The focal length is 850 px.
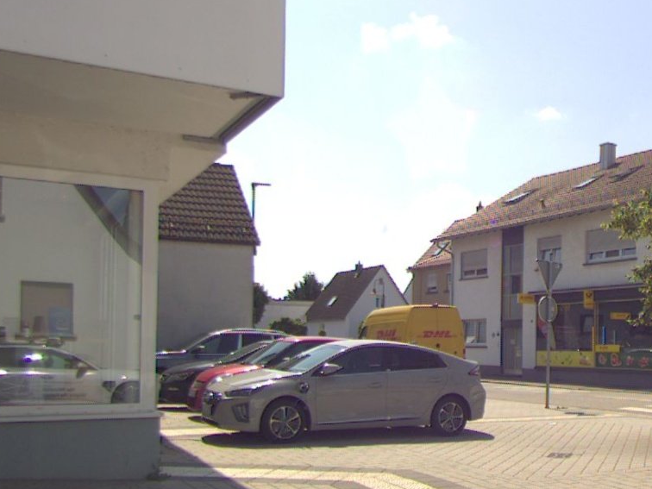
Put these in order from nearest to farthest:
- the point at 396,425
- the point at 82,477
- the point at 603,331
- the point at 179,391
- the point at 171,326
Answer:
the point at 82,477 < the point at 396,425 < the point at 179,391 < the point at 171,326 < the point at 603,331

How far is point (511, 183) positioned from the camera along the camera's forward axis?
45.8 metres

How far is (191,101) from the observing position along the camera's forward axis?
8.47m

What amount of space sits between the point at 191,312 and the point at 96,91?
48.0ft

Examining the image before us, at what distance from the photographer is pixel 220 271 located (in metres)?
23.1

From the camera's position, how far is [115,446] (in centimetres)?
927

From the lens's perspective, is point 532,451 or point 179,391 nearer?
point 532,451

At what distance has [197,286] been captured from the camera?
899 inches

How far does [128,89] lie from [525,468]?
534 centimetres

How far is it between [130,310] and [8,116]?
2.11 metres

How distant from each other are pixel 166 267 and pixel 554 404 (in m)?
10.2

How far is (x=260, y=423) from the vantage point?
1227cm

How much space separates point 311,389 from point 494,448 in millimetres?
2897

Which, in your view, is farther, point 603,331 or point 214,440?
point 603,331

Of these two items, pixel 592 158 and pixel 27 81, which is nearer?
pixel 27 81

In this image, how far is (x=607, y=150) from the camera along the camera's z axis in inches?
1537

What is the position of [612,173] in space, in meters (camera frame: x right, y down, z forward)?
(12.34, -3.04, 35.55)

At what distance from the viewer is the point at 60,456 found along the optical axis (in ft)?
29.8

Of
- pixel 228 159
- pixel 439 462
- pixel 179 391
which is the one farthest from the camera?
pixel 228 159

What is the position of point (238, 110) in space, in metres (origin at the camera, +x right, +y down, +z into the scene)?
(-0.79, -1.23, 8.81)

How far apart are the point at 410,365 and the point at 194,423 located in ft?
11.6

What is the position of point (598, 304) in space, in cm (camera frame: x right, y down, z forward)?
(1261, 258, 3810)

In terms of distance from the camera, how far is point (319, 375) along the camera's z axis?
1264 cm
